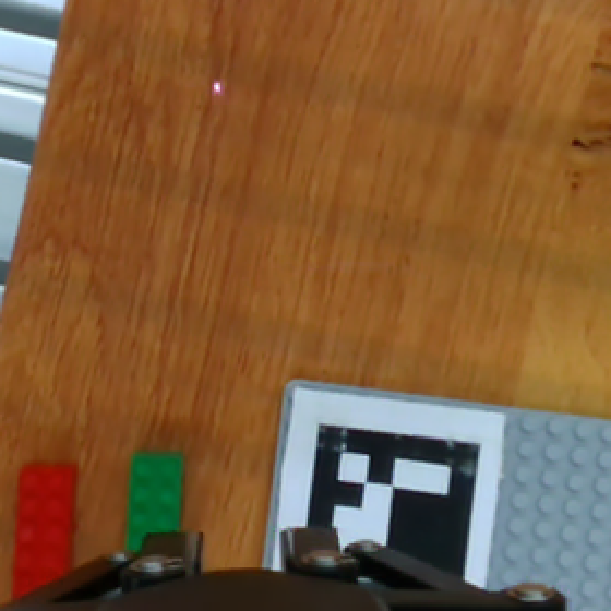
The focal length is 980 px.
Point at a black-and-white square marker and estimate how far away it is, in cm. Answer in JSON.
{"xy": [385, 457], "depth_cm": 30.5}
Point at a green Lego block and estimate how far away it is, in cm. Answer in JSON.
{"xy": [158, 468], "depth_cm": 30.3}
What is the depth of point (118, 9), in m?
0.310
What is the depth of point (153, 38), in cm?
30.9
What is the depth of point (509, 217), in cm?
30.6
